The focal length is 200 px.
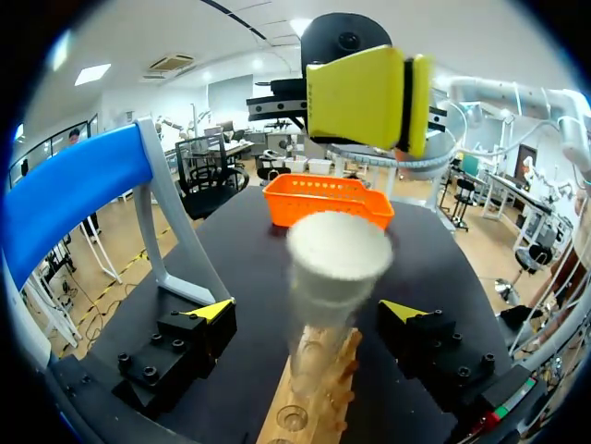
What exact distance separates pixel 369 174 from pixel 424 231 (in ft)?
11.520

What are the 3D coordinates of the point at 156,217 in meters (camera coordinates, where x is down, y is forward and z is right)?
(-0.175, 2.092, -1.992)

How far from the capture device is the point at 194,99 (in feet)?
13.649

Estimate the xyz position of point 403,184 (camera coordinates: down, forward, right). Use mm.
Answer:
(-895, 3382, 1913)

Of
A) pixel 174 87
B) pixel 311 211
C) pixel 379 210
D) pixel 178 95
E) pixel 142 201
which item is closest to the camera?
pixel 142 201

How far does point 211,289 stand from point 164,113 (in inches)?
217.07

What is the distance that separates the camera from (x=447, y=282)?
30.4cm

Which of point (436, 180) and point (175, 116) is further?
point (175, 116)

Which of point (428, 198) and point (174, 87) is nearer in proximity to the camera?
point (428, 198)

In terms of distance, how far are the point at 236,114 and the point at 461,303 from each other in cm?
608.1

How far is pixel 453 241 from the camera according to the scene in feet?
1.396

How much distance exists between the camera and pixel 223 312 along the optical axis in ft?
0.301

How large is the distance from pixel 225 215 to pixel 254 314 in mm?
335

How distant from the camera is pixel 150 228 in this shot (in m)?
0.219

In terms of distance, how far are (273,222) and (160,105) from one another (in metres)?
5.332

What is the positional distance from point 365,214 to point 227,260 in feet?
0.959

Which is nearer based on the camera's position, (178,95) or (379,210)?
(379,210)

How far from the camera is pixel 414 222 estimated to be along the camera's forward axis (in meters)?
0.507

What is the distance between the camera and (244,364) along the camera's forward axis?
192 mm

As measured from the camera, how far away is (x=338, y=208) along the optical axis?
0.398 m

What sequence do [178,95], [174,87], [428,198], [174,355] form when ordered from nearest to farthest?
[174,355] < [428,198] < [174,87] < [178,95]

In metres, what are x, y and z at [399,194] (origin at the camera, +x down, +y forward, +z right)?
(-0.581, 2.865, 1.534)

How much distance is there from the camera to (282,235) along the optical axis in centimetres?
43.6
